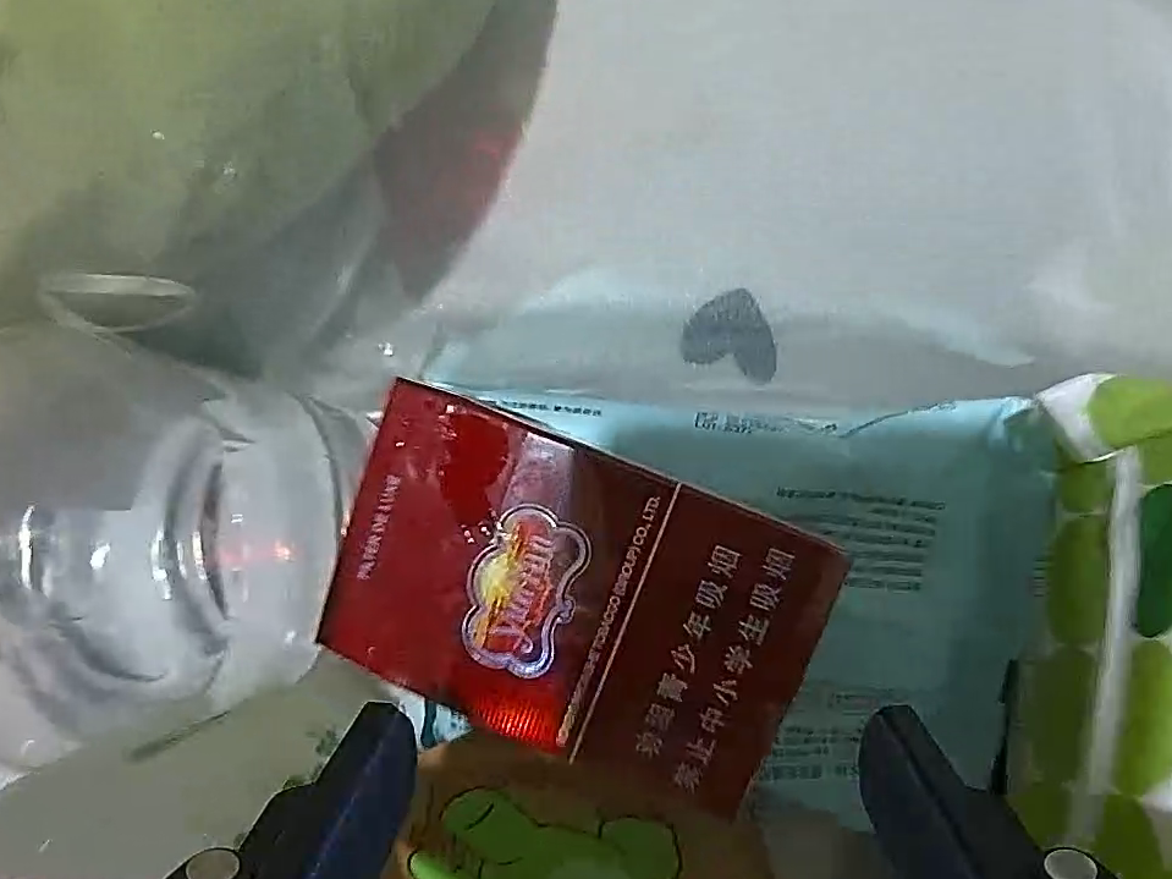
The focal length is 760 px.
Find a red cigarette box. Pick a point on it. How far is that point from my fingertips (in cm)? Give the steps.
Where the fingertips would meet: at (643, 734), depth ≈ 12.9 cm
Red cigarette box: at (583, 576), depth ≈ 11.6 cm
Ahead = object depth - fingertip depth = 11.6 - 12.9 = -1.3 cm
Right of the fingertips ≈ -0.9 cm
Down from the fingertips ≈ -2.9 cm
Straight-line distance = √(ahead² + right² + down²) = √((-1.3)² + (-0.9)² + (-2.9)²) = 3.3 cm
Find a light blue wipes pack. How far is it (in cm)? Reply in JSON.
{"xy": [936, 504], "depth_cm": 14.8}
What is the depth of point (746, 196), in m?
0.19
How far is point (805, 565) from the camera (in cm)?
11.6
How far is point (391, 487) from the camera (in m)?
0.12
